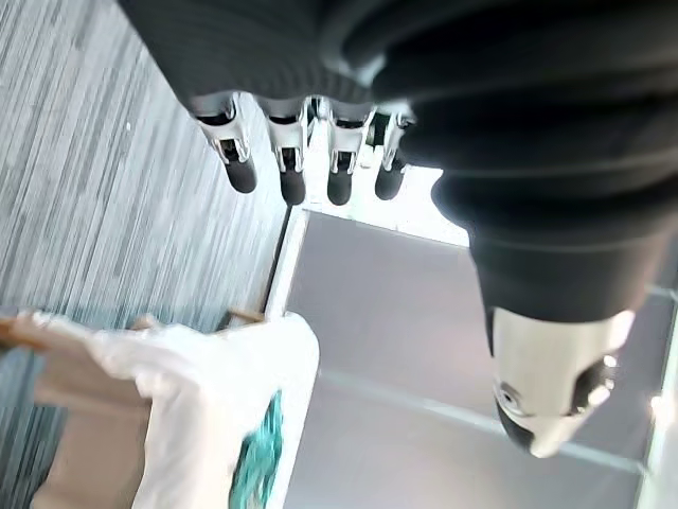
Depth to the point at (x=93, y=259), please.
0.83 meters.
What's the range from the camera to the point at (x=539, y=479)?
1.64 meters.
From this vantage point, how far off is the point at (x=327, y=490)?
1.74 meters.
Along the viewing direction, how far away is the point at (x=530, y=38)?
0.05 meters.
